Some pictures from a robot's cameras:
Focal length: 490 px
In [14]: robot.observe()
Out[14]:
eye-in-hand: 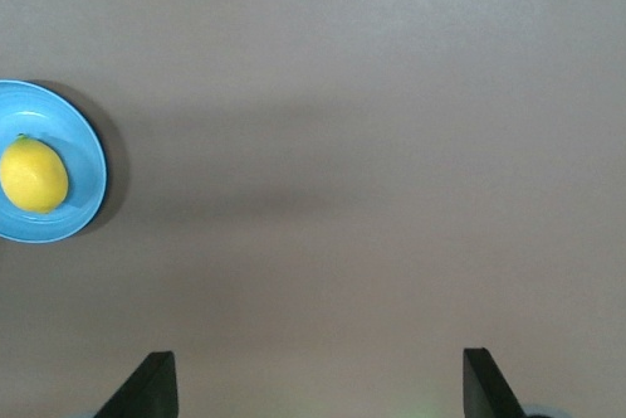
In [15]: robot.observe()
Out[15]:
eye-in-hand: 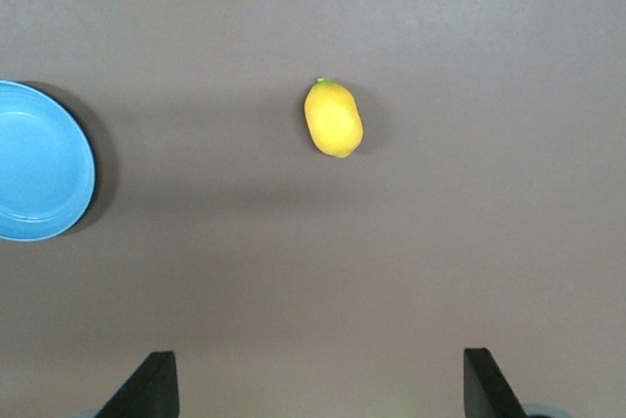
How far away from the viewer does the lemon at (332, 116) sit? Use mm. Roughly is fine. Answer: It's about 531 mm away.
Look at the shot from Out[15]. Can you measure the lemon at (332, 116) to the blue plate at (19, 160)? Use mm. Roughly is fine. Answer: 393 mm or so.
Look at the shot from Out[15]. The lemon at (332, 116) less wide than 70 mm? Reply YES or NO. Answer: YES
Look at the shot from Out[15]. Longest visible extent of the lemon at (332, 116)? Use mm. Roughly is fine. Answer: That's around 95 mm.
